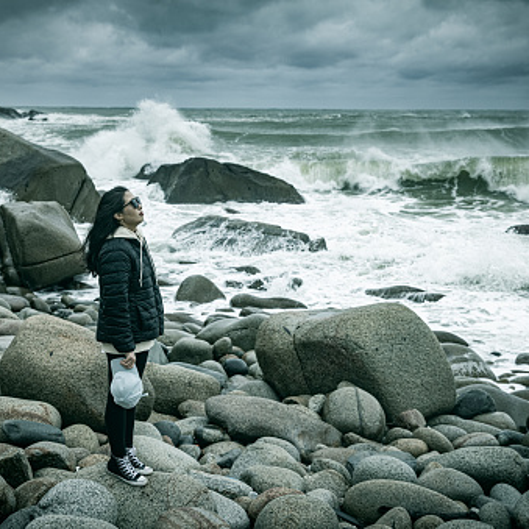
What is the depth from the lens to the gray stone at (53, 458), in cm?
365.5
